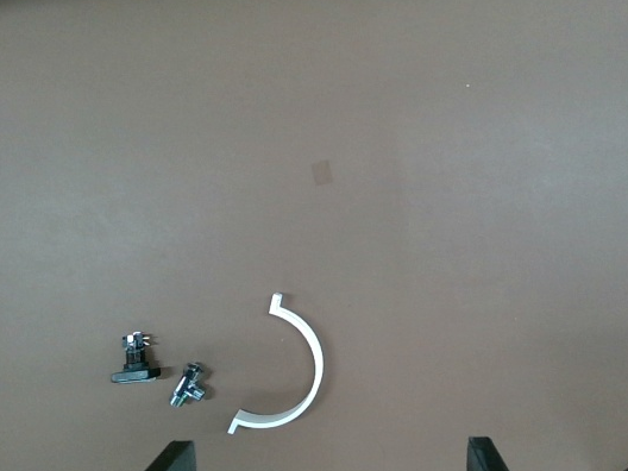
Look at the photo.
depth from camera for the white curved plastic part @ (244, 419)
61.2 cm or so.

